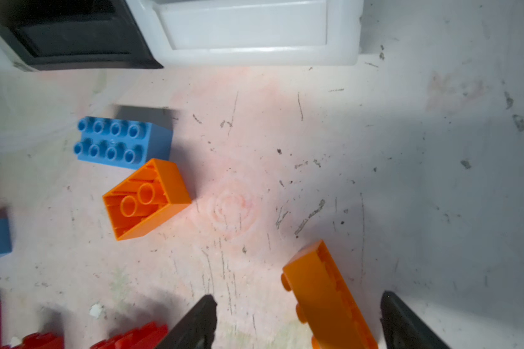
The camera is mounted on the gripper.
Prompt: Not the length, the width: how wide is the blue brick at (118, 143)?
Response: 1.3 in.

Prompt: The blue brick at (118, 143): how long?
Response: 2.7 in.

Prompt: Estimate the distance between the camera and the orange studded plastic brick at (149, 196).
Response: 5.9 in.

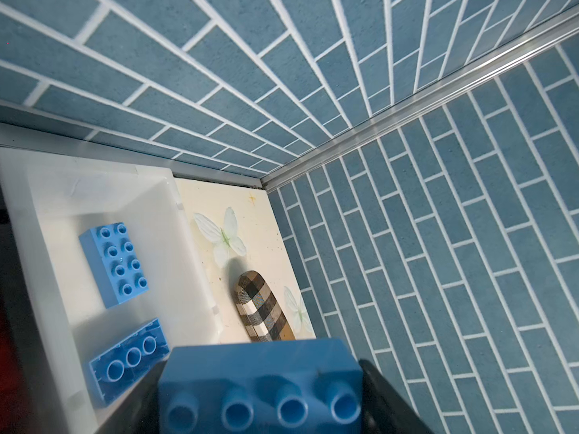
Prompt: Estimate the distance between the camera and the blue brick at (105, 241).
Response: 8.8 in.

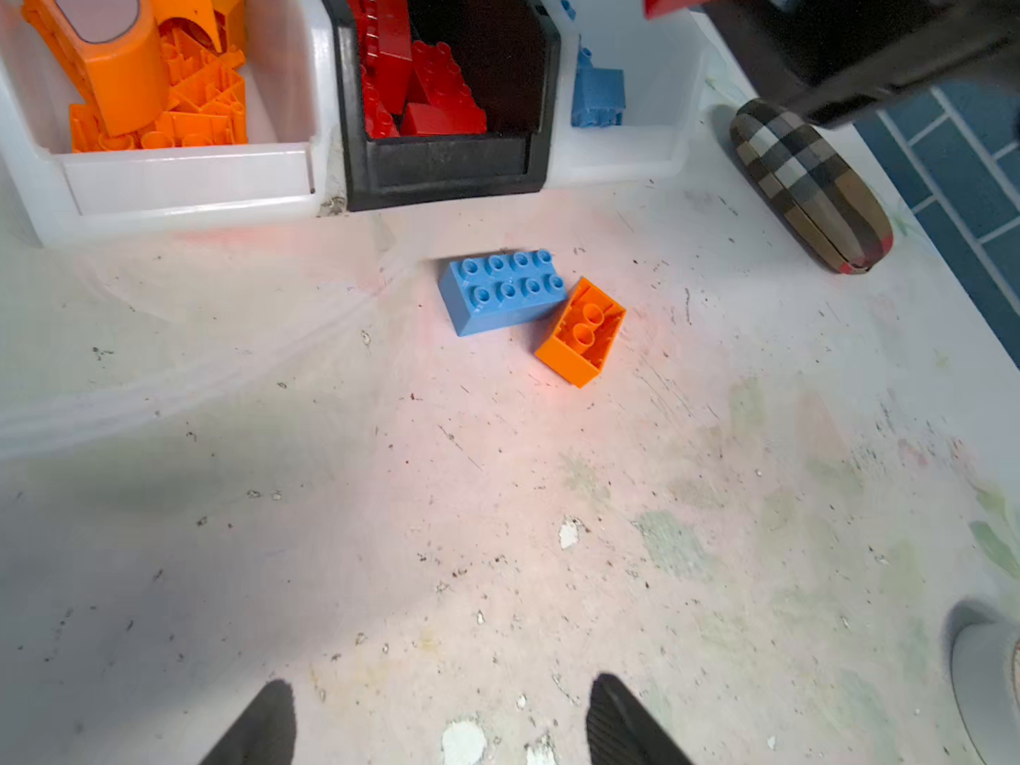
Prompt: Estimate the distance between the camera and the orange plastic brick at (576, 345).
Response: 9.9 in.

